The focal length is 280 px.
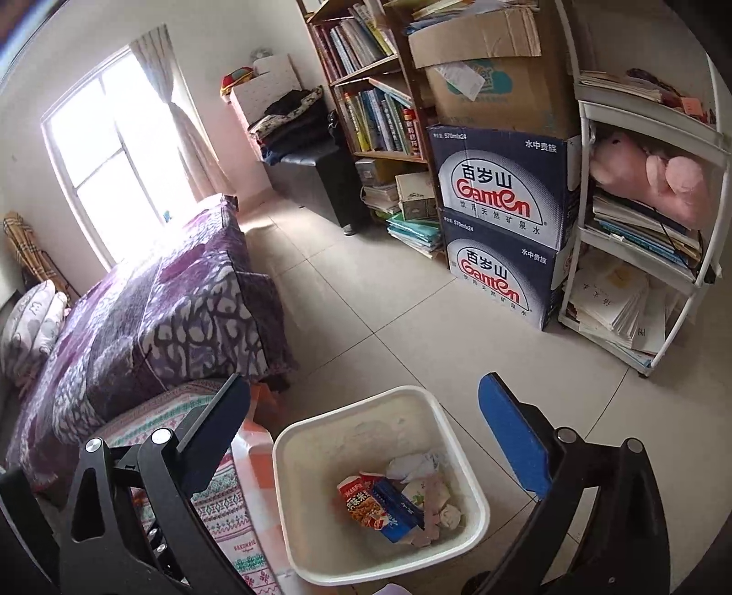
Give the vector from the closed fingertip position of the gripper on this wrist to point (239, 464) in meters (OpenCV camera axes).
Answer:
(-0.177, 0.193, 0.184)

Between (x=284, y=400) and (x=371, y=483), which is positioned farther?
(x=284, y=400)

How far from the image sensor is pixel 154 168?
5.691 ft

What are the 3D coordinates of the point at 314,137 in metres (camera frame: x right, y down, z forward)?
(-0.322, -0.997, 1.514)

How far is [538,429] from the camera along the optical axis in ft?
0.22

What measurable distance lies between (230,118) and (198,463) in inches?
101.33

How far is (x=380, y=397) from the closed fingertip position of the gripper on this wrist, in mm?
235

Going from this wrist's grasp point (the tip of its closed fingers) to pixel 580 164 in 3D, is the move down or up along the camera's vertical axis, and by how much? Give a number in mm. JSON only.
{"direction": "up", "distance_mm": 283}

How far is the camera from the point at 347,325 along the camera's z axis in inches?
33.65

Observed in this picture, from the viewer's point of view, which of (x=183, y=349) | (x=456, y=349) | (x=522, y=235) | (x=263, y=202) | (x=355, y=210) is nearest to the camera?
(x=183, y=349)

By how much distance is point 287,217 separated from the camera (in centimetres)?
175.5

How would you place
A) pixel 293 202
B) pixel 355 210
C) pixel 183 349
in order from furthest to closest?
pixel 293 202
pixel 355 210
pixel 183 349

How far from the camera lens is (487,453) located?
46.6 centimetres

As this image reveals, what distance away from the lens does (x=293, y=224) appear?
162.3 centimetres

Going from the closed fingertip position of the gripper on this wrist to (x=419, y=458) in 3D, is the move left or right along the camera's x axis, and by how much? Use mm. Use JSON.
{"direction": "right", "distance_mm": 95}

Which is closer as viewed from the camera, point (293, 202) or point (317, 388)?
point (317, 388)

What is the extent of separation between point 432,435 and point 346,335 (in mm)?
484

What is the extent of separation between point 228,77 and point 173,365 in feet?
6.37

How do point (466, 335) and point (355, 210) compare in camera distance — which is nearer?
point (466, 335)

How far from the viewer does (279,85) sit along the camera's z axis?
4.804 feet

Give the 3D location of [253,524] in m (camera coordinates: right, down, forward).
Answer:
(-0.138, 0.275, 0.242)

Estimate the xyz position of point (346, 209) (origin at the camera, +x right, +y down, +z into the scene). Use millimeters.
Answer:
(-88, -388, 1179)

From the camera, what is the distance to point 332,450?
0.39m

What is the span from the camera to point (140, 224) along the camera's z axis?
1895mm

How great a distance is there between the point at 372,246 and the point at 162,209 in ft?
6.94

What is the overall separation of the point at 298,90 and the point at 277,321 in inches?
68.34

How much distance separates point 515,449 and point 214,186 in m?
2.52
